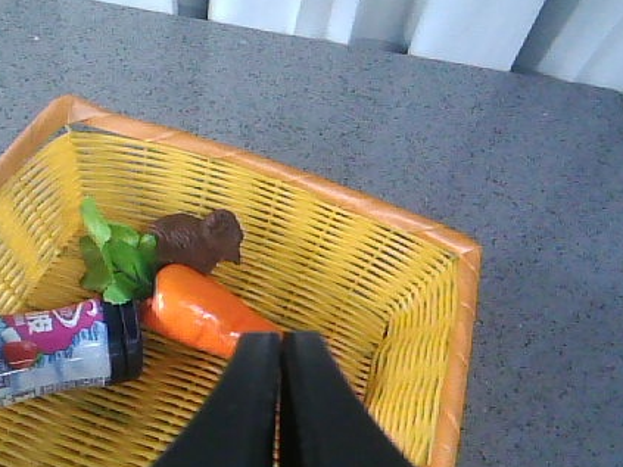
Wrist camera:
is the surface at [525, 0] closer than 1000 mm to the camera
Yes.
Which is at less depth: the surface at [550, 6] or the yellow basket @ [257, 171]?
The yellow basket @ [257, 171].
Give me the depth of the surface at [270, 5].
About 619 mm.
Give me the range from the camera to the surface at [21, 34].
About 572 mm.
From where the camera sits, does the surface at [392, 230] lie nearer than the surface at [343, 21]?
Yes.
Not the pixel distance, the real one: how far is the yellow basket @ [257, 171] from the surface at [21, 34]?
About 261 mm.
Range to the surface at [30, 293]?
About 435 mm.
